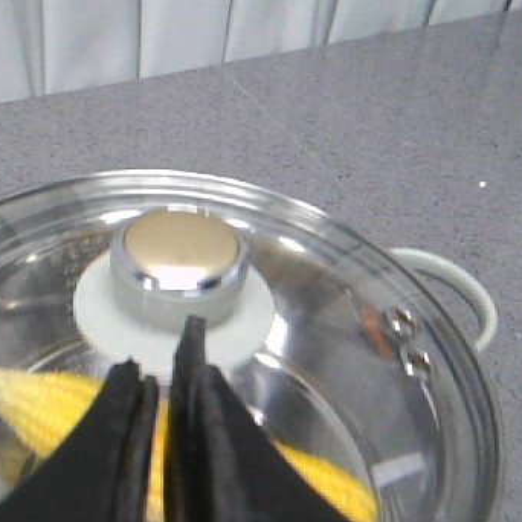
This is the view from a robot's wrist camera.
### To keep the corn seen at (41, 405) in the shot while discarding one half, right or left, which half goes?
right

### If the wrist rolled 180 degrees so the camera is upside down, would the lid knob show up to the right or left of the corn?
left

